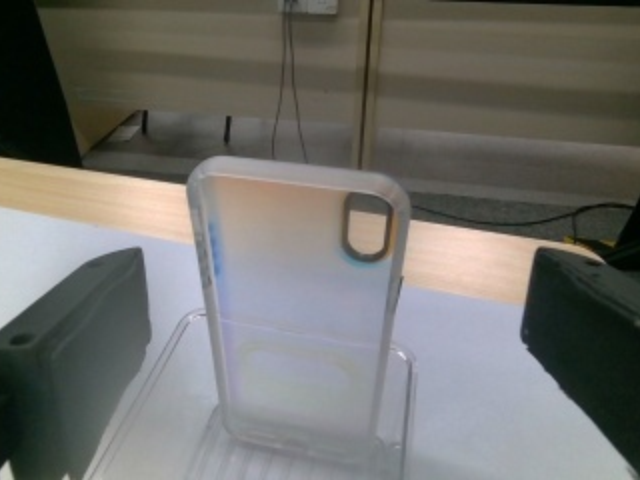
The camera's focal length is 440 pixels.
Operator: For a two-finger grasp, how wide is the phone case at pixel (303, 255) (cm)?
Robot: Around 7.5 centimeters, I'd say.
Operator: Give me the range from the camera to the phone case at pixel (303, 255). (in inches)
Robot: It's about 6.1 inches away.
